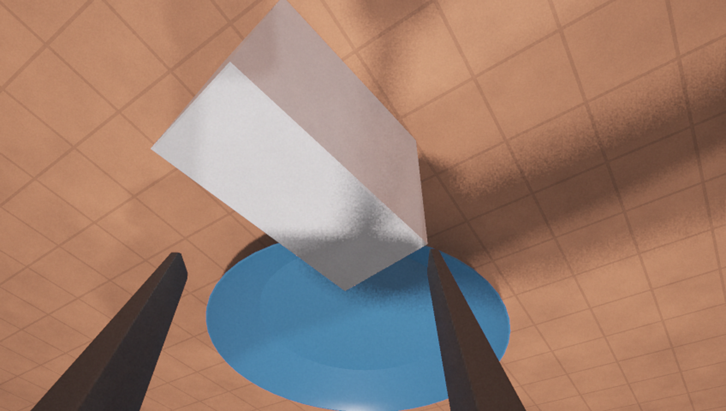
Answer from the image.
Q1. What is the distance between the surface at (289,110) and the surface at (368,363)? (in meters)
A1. 0.308 m

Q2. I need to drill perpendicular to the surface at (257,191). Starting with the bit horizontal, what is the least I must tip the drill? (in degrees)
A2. 90 degrees

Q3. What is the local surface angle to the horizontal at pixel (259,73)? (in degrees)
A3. 90 degrees

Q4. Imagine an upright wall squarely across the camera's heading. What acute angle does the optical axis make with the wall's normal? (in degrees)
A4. 51 degrees

